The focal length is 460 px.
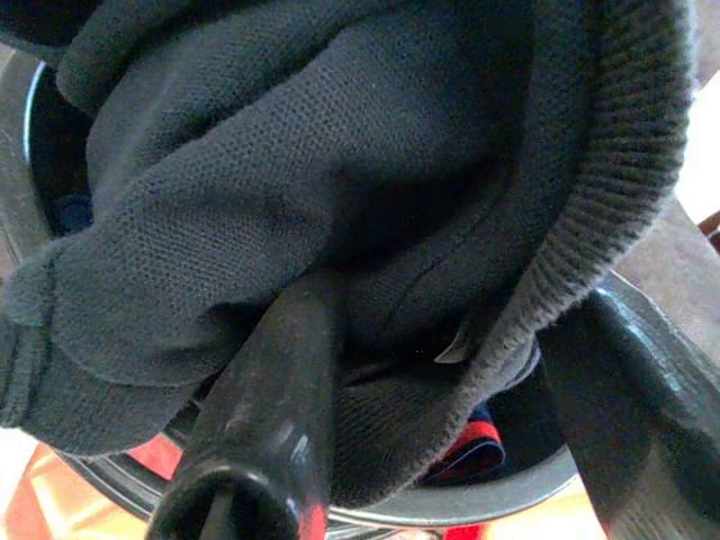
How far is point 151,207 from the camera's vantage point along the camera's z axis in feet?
0.248

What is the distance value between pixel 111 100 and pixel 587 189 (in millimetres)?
112

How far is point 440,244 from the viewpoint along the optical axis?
0.090m

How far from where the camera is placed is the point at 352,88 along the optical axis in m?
0.076

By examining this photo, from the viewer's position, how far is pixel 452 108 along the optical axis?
7.9cm

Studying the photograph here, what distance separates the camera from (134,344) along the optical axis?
0.084 metres

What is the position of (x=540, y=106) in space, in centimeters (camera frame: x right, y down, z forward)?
(2.6, -2.2, 6.5)

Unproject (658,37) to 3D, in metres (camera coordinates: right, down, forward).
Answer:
(0.035, -0.027, 0.054)

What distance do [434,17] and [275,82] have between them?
0.029m

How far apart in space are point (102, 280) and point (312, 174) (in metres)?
0.040

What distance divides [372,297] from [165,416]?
1.99 inches

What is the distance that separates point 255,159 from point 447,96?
1.36 inches

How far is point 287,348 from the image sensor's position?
6.7 cm

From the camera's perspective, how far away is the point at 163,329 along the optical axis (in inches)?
3.30

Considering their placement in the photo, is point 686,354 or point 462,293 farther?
point 462,293

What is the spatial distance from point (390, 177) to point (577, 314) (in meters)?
0.040

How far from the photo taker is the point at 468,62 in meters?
0.078

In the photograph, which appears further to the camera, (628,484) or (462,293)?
(462,293)

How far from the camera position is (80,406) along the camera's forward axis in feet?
0.284

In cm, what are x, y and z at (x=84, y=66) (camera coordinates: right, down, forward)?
(-7.1, -5.1, 11.7)
